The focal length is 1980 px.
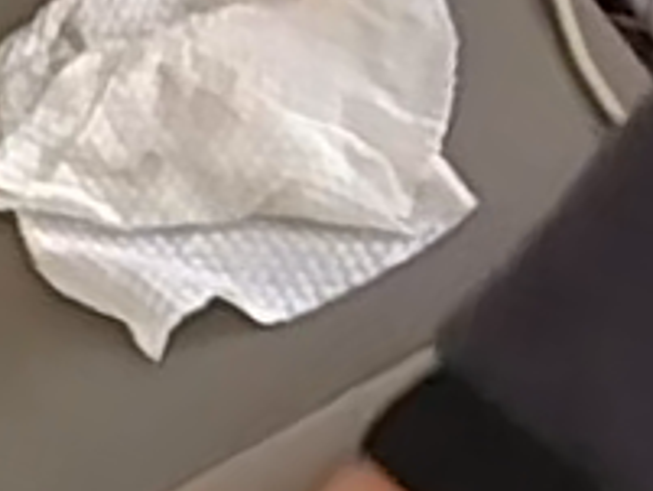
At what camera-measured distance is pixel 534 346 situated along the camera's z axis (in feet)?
1.053

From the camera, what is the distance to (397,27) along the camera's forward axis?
501 millimetres

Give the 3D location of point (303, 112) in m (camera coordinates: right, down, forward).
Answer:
(-0.006, -0.033, 0.498)

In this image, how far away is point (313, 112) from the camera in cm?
50.0

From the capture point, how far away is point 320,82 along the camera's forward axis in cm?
50.1

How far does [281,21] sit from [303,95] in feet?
0.067

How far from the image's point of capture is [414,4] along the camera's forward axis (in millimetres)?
501

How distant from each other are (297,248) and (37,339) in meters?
0.068

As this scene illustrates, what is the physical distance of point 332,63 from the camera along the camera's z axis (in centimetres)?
50.2

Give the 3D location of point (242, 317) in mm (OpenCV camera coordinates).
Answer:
(-20, 17, 479)

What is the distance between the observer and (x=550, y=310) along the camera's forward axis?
12.65 inches

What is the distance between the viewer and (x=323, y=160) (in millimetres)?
494

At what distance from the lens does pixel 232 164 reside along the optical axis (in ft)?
1.618

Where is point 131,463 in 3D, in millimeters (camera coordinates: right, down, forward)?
(-47, 53, 480)
